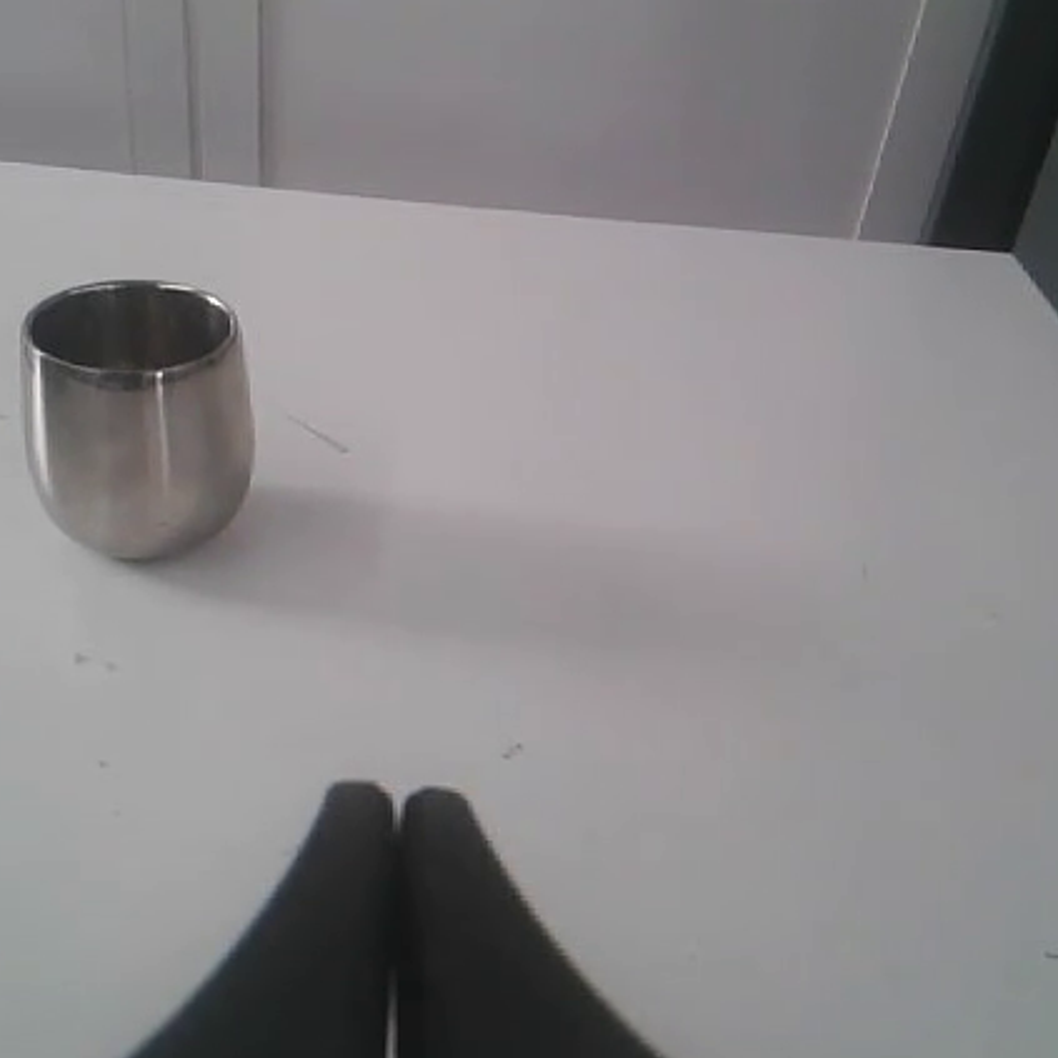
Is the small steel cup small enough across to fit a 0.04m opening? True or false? false
